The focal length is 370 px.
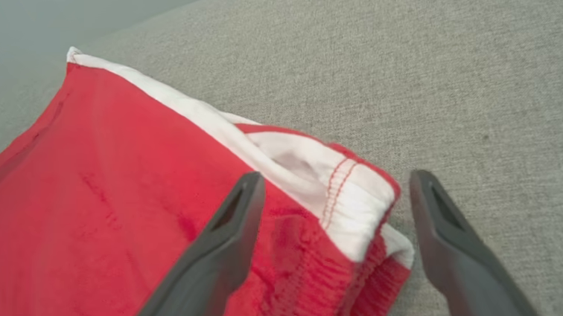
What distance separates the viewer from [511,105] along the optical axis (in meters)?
0.152

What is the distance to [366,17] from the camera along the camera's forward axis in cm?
22.3

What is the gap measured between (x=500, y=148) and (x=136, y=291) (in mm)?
172

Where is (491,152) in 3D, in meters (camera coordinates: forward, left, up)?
(0.146, -0.088, 0.002)

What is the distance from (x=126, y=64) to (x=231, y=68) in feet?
0.411

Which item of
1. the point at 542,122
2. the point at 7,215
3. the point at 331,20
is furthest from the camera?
the point at 7,215

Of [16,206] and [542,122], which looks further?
[16,206]

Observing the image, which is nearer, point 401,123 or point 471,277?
point 471,277

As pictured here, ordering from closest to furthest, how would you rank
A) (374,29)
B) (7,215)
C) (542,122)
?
(542,122)
(374,29)
(7,215)

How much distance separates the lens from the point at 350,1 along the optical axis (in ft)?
0.793

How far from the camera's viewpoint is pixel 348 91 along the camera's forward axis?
0.641 ft

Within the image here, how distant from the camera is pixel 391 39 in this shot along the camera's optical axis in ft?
0.666

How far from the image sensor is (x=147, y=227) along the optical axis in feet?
0.609

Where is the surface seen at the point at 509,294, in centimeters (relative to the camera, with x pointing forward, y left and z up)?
(6.4, -4.2, -2.6)

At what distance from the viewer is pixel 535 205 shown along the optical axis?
0.129 meters

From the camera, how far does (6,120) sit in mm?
375

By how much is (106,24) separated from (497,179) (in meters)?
0.788

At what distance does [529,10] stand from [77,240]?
27.0 cm

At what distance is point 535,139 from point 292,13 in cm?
18.4

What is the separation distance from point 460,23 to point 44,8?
0.793 meters

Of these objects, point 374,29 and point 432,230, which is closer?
point 432,230

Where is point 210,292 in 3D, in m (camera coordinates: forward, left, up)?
(0.075, 0.014, -0.027)

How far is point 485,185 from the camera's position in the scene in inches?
5.52
